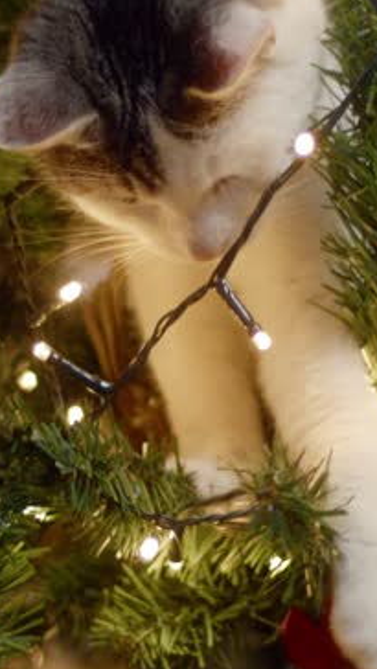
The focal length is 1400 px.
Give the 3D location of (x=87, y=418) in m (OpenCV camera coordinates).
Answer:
(-0.04, 0.03, 0.57)

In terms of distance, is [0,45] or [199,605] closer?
[199,605]

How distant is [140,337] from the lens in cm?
70

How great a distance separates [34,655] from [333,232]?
0.24 meters

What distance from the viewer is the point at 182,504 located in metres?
0.57

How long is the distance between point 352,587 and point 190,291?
0.19 meters

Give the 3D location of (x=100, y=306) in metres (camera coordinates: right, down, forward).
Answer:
(-0.04, -0.01, 0.70)

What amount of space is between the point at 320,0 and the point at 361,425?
21 cm

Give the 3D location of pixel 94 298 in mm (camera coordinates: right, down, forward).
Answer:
(-47, -18, 702)

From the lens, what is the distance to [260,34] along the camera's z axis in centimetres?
61

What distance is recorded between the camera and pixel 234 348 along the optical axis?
676 mm

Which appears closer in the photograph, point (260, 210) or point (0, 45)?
point (260, 210)

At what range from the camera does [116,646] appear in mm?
643

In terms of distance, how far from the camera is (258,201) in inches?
24.2

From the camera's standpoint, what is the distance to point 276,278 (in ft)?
2.03

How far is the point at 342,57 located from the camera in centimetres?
57

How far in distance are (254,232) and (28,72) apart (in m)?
0.13

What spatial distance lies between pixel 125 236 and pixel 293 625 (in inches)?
8.5

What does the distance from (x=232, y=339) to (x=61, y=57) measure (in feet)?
0.50

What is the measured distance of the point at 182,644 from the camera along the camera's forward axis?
64 centimetres

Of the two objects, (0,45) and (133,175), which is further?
(0,45)
